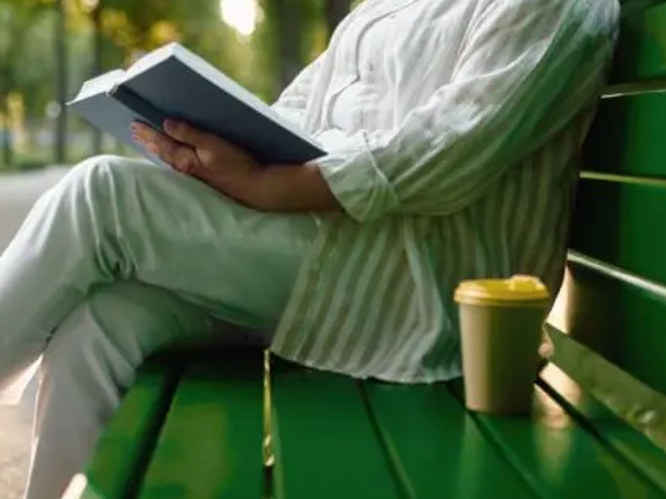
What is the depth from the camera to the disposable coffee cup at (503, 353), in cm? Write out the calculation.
Edge pixels: (503, 278), (503, 415)
Real size across the line of sight ≈ 21.8 cm
Apparent size = 415 − 278 = 137 px
Focal length ≈ 1320 px
Depth = focal length × real size ÷ apparent size = 1320 × 21.8 ÷ 137 = 210.0 cm
